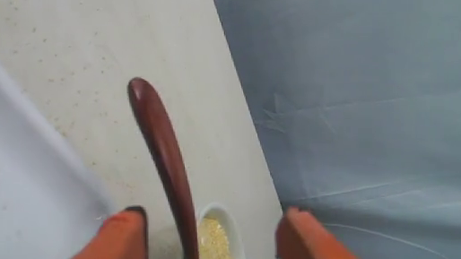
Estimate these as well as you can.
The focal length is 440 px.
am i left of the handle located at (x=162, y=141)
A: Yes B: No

B

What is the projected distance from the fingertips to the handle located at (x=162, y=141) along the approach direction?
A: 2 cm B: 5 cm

B

